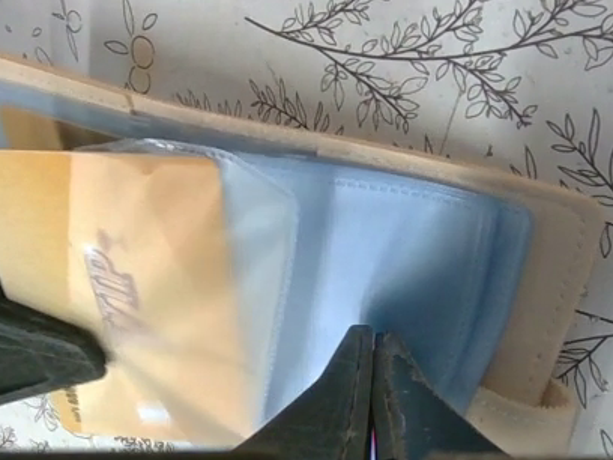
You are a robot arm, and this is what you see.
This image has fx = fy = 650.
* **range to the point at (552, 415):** 13 centimetres
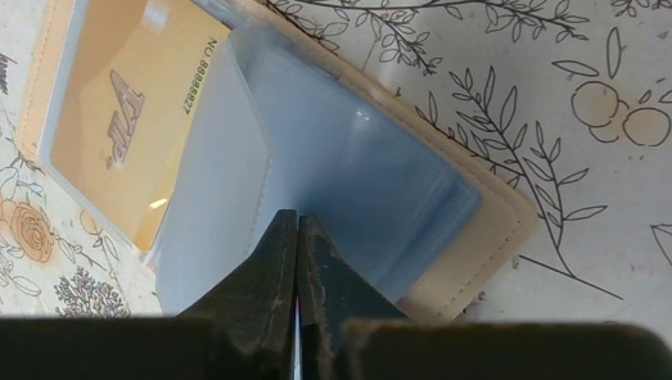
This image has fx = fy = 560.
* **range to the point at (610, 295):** 13 centimetres
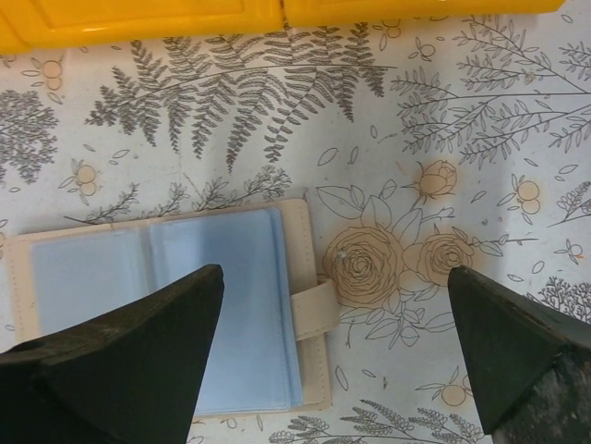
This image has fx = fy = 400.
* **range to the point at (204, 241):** 20 centimetres
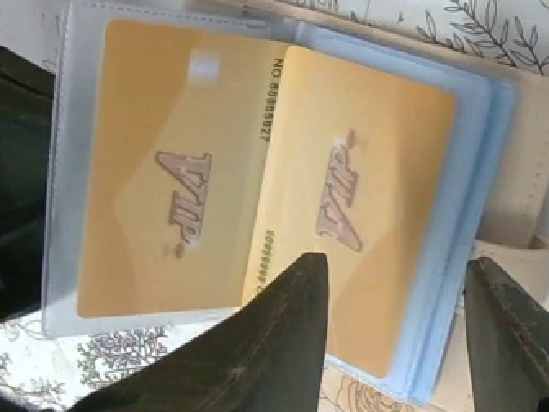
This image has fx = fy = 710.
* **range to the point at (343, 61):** 19 centimetres
